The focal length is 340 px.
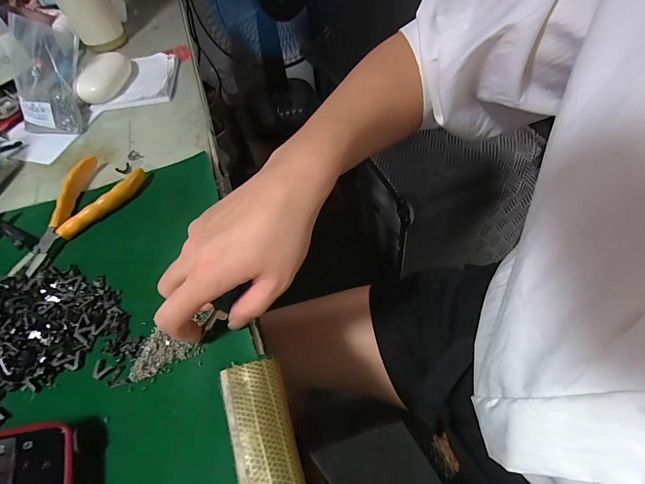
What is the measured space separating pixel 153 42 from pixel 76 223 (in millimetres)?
380

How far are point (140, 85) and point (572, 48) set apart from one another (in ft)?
1.593

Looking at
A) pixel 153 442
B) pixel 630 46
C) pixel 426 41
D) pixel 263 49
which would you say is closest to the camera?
pixel 630 46

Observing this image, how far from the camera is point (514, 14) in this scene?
207 millimetres

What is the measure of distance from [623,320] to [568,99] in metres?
0.116

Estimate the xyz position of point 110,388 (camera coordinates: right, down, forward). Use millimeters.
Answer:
(-154, 106, 245)

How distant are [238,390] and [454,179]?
809 millimetres

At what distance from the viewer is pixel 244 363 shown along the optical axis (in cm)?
24.8

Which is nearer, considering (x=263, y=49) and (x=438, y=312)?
(x=438, y=312)

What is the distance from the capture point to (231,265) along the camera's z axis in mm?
211

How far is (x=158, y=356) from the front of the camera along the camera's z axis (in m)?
0.252

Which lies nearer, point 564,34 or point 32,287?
point 564,34

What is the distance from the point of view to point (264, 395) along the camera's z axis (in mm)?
235

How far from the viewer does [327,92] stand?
3.345 ft

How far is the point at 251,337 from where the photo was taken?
25.8 cm

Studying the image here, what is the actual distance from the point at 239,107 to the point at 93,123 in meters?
0.604

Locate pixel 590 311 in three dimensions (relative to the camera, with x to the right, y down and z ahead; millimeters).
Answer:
(136, 35, 172)

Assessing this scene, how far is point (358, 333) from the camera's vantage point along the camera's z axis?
432mm

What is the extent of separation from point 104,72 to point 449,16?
0.443 metres

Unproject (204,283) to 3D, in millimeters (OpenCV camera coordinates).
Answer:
(-74, 26, 211)

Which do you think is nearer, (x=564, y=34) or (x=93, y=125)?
(x=564, y=34)

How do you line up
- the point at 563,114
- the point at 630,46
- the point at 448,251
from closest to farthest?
the point at 630,46 → the point at 563,114 → the point at 448,251

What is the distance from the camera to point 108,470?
0.218 metres
